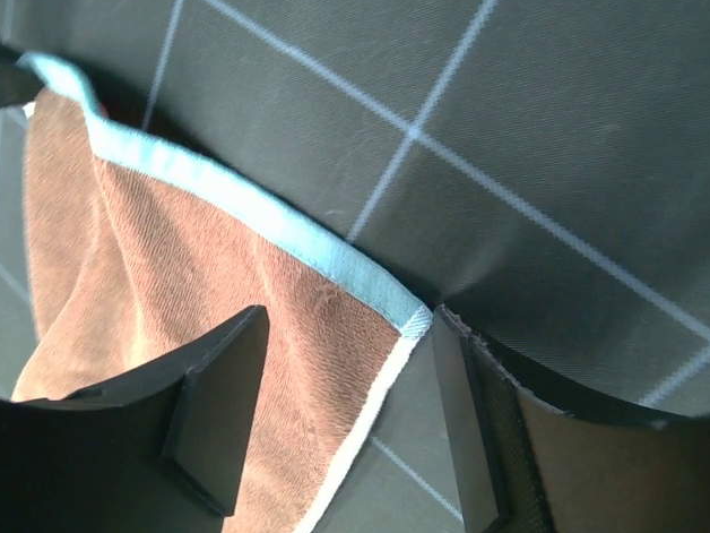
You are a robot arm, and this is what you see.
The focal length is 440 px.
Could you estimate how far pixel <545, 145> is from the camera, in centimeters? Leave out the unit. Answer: 12.5
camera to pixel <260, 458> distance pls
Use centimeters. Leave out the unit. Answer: 20.5
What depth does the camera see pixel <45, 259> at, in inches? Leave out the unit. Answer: 9.4
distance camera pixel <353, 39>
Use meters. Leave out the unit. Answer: 0.143
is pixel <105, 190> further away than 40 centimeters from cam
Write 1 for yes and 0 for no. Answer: 0
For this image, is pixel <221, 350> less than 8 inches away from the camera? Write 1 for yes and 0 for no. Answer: 1
